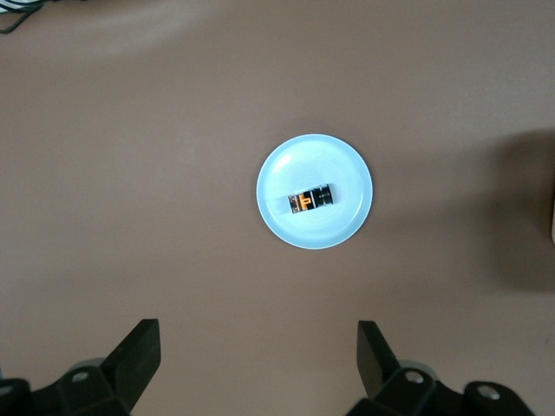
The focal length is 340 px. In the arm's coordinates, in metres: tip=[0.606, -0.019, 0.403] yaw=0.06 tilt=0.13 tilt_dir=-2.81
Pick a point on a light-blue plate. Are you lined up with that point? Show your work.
Light-blue plate: pixel (310, 160)
Spot straight below the gripper: (304, 219)
Error right in the image ≈ 0.011 m
Error up in the image ≈ 0.097 m
Image right, in the arm's axes = (cos(yaw), sin(yaw)) = (cos(0.06), sin(0.06)) = (0.998, 0.060)
Image up, in the arm's axes = (-sin(yaw), cos(yaw)) = (-0.060, 0.998)
Move = error right × image right + error up × image up = 0.011 × (0.998, 0.060) + 0.097 × (-0.060, 0.998) = (0.005, 0.097) m
Target = tip + move = (0.606, -0.019) + (0.005, 0.097) = (0.611, 0.078) m
Length of the move = √(0.005² + 0.097²) = 0.097 m
Lined up (within 0.02 m)? 0.097 ≥ 0.02, so no
